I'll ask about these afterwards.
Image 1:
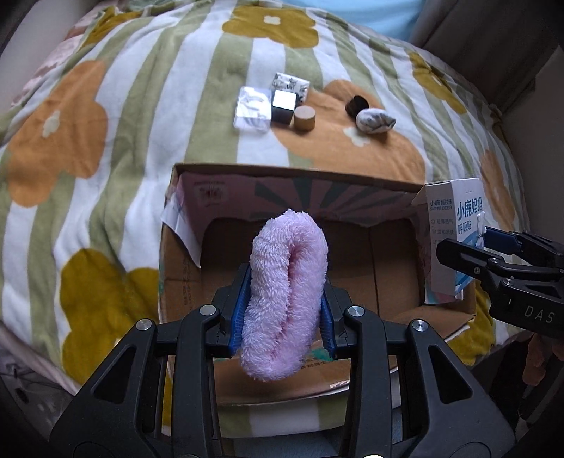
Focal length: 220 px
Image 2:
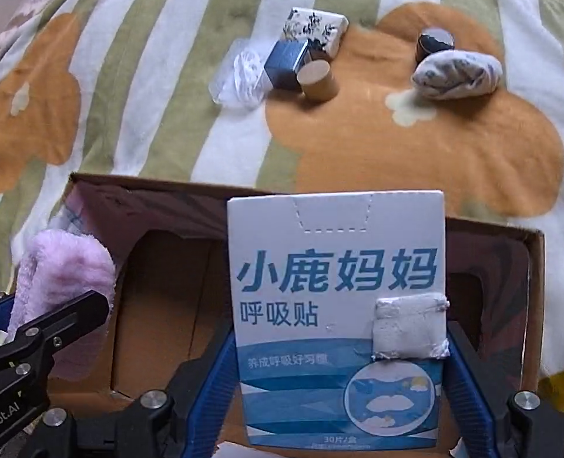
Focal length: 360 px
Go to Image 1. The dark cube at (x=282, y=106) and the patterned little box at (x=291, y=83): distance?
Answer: approximately 73 millimeters
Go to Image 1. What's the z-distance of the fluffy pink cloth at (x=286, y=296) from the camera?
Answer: approximately 85 millimeters
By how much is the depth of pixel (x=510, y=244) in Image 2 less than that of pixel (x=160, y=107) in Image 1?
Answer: 108 millimeters
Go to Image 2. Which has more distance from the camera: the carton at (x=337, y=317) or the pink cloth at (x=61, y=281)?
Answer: the pink cloth
